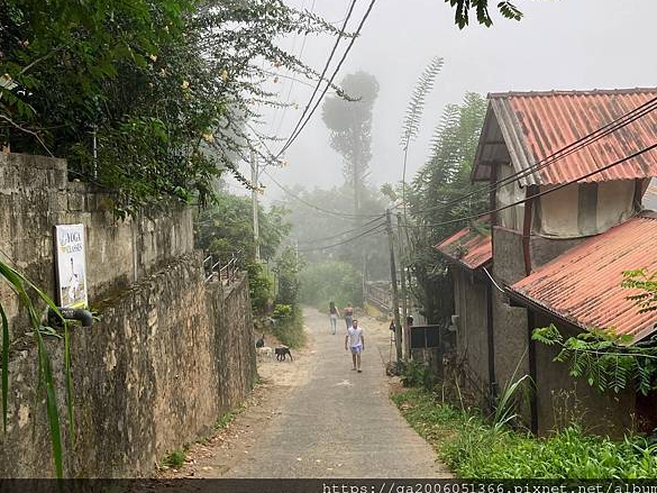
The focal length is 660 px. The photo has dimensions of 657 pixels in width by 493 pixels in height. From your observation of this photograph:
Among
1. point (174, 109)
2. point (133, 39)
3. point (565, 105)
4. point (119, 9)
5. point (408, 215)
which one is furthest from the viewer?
point (408, 215)

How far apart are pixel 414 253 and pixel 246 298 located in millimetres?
5471

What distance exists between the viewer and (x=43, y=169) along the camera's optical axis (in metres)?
5.40

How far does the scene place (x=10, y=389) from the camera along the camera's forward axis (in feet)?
14.1

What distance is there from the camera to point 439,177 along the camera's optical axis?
19.6 meters

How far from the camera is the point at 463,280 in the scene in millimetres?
17226

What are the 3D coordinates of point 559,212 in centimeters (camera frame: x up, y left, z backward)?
(57, -392, -1123)

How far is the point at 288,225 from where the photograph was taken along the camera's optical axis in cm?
2897

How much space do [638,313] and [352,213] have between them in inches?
2102

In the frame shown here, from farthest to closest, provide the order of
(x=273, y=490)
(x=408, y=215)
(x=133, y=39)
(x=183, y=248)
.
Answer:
(x=408, y=215), (x=183, y=248), (x=273, y=490), (x=133, y=39)

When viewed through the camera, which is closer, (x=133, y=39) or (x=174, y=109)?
(x=133, y=39)

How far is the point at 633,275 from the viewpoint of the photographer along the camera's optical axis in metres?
6.48

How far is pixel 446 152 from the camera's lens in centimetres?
1929

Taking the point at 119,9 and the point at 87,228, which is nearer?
the point at 119,9

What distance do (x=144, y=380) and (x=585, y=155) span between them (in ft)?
26.7

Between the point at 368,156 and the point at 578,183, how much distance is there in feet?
168

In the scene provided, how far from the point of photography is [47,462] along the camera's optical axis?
189 inches

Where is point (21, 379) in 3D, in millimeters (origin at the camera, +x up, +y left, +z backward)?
(-893, 2067, -4482)

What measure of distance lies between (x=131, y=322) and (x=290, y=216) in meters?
63.6

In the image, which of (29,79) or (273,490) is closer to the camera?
(29,79)

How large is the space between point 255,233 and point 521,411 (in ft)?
43.6

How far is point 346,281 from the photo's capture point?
46091mm

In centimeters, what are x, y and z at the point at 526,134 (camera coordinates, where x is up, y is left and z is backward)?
(198, -348, -1168)
